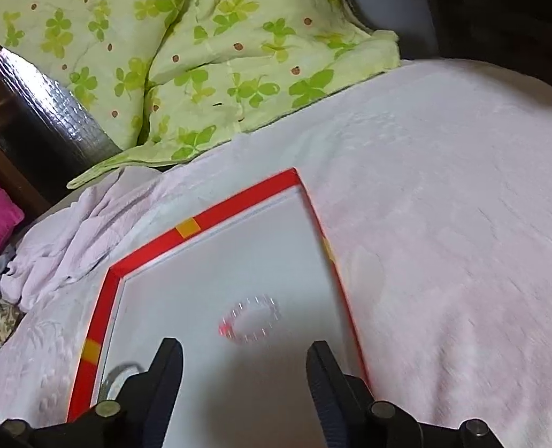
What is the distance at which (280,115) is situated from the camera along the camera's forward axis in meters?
0.557

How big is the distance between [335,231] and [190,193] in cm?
28.8

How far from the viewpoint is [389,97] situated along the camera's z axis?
0.441 metres

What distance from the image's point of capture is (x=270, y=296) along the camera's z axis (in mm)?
258

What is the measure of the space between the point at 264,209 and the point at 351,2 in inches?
28.24

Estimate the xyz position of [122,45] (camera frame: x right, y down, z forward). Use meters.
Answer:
(-0.362, -0.456, 0.665)

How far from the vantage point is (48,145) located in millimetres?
899

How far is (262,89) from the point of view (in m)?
0.650

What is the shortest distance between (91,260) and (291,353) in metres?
0.466

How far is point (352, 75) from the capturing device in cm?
52.2

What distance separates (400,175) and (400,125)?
0.335 feet

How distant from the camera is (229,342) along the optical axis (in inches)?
9.53

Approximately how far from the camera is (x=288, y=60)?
0.642m

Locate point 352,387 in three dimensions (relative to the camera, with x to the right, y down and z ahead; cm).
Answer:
(2.3, 4.6, 8.4)

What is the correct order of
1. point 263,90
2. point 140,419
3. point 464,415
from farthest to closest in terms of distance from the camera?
point 263,90, point 464,415, point 140,419

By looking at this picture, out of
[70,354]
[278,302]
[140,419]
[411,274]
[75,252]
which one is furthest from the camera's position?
[75,252]

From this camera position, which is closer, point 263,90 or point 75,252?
point 75,252

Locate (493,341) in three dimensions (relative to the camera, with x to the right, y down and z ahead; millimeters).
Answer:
(138, 68, 162)

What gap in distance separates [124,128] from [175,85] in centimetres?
18.6

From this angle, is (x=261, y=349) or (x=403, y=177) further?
(x=403, y=177)

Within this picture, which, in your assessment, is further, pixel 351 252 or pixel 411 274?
pixel 351 252

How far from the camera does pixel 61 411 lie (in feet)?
0.890

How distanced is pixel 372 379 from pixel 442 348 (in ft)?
0.160
